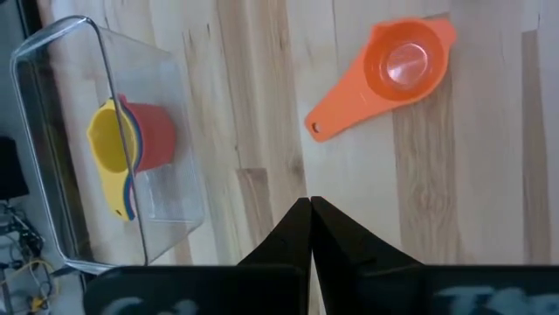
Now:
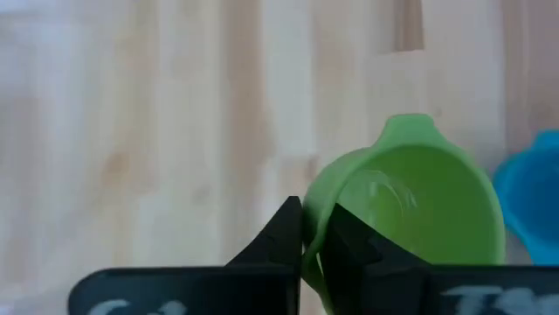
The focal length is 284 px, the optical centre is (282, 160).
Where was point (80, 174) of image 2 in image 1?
out of view
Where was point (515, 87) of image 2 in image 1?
out of view
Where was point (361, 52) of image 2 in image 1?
out of view
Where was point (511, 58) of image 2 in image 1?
out of view
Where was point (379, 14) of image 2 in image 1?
out of view
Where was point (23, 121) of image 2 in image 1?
out of view
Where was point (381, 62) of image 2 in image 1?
out of view
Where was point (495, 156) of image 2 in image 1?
out of view
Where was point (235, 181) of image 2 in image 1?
out of view
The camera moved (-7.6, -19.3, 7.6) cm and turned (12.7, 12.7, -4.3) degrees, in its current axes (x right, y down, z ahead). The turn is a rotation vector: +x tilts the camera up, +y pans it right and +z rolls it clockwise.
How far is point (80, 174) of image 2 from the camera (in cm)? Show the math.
In image 1: out of view, so can't triangulate
Depth by eye ~ 26.6 cm
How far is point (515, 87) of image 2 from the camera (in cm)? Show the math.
In image 1: out of view, so can't triangulate
Depth by eye ~ 19.3 cm
